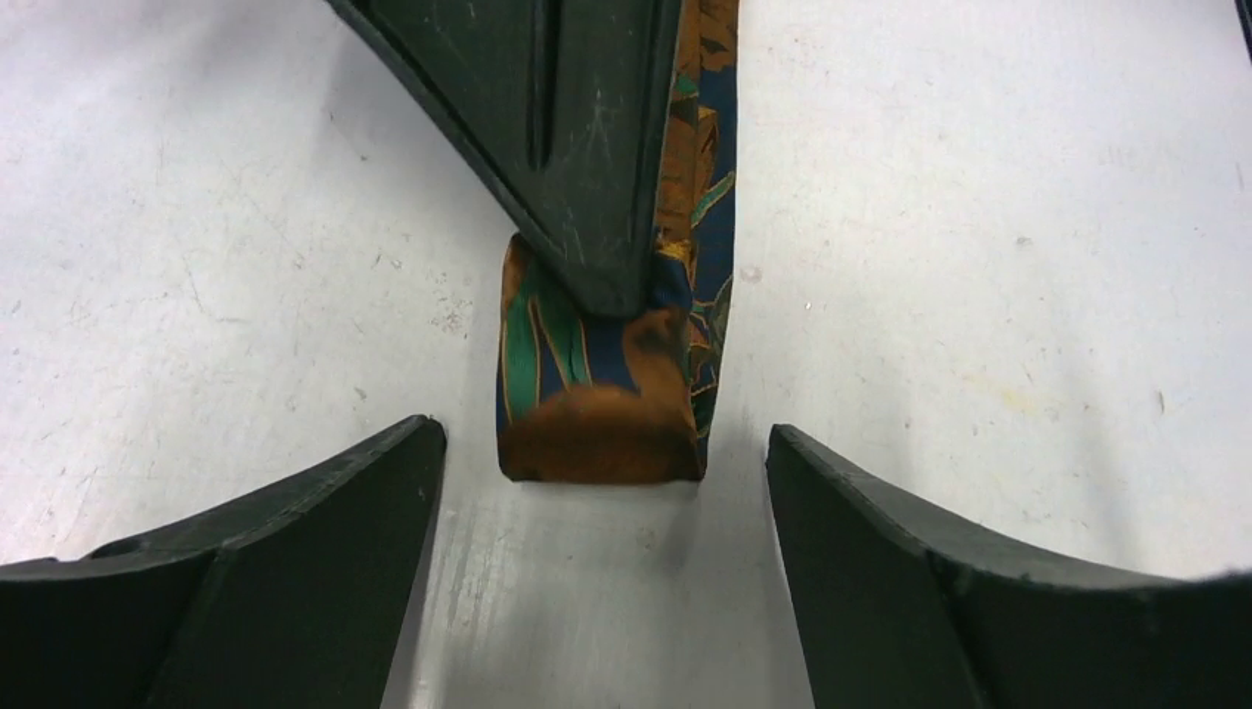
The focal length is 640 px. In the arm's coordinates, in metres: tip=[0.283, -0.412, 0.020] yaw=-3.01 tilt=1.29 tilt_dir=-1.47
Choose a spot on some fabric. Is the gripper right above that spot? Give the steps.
Fabric: at (606, 383)
Spot straight below the gripper: (600, 435)
Error right in the image ≈ 0.000 m
Error up in the image ≈ 0.004 m
Image right, in the arm's axes = (cos(yaw), sin(yaw)) = (cos(-3.01), sin(-3.01)) = (-0.991, -0.131)
Image up, in the arm's axes = (-sin(yaw), cos(yaw)) = (0.131, -0.991)
Move = error right × image right + error up × image up = 0.000 × (-0.991, -0.131) + 0.004 × (0.131, -0.991) = (0.001, -0.004) m
Goal = tip + move = (0.283, -0.412) + (0.001, -0.004) = (0.284, -0.416) m
Distance to move = √(0.001² + (-0.004)²) = 0.004 m
Lined up (within 0.02 m)? 0.004 < 0.02, so yes
